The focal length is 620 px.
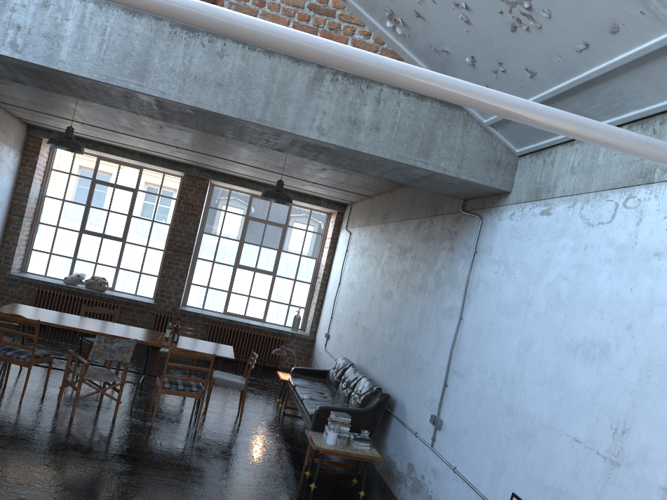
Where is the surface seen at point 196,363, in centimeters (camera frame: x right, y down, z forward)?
(-267, 222, 1213)

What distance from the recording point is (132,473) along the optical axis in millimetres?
5944

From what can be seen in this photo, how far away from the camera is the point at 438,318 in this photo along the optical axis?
697cm

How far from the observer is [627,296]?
3.92 metres

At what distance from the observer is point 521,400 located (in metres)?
4.86

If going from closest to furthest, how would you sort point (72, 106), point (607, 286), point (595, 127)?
point (595, 127) < point (607, 286) < point (72, 106)

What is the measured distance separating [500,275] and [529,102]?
3418 mm

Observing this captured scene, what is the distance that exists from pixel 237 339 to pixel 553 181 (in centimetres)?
951

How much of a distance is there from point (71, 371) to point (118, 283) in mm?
6092

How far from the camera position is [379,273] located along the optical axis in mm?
9880

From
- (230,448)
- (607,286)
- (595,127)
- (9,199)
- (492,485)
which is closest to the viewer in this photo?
(595,127)

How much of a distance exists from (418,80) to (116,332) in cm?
695

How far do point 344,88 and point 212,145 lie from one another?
503 centimetres

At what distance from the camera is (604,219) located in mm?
4342

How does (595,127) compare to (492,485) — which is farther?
(492,485)

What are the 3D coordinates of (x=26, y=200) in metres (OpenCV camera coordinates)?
(-6.33, -1.01, 12.90)

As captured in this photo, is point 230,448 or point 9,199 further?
point 9,199

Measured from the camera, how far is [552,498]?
165 inches

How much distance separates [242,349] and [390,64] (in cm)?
1169

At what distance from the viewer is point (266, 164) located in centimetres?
1087

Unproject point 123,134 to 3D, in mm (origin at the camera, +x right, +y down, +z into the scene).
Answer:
(-3729, -2051, 11095)

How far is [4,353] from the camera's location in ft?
24.5

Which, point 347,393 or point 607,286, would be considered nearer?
point 607,286
